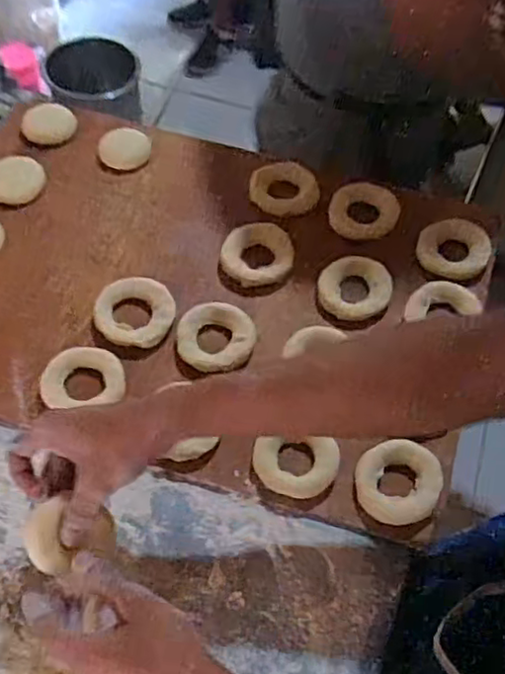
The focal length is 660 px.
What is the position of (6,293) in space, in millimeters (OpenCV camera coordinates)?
(-267, -44, 733)

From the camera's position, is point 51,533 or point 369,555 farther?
point 369,555

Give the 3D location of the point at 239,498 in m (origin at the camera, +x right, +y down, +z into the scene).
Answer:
(-0.012, 0.149, 0.589)

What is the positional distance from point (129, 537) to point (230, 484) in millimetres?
102

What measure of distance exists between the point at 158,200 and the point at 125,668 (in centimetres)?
56.4

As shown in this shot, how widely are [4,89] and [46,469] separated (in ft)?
7.45

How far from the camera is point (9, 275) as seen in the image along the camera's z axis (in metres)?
0.75

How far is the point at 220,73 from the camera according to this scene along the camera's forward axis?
2753mm

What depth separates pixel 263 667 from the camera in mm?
504

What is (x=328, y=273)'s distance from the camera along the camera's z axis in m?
0.74

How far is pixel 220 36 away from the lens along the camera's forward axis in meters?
2.68

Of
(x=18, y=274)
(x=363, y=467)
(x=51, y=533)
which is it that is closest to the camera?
(x=51, y=533)

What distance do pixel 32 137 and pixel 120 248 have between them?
0.616 ft

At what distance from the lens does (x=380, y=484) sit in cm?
59.8

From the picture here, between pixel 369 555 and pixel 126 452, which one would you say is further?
pixel 369 555

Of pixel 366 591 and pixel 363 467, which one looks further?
pixel 363 467

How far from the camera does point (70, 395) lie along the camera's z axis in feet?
2.09

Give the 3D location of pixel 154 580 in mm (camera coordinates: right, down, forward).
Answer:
(-84, 209, 541)

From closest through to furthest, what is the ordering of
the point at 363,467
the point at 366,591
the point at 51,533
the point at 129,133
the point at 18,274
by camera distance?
the point at 51,533
the point at 366,591
the point at 363,467
the point at 18,274
the point at 129,133

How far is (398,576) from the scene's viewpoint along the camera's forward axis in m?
0.54

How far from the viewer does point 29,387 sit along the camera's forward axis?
630 millimetres

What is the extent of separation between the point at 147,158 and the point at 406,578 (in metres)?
0.57

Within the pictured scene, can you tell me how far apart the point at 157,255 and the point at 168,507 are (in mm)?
324
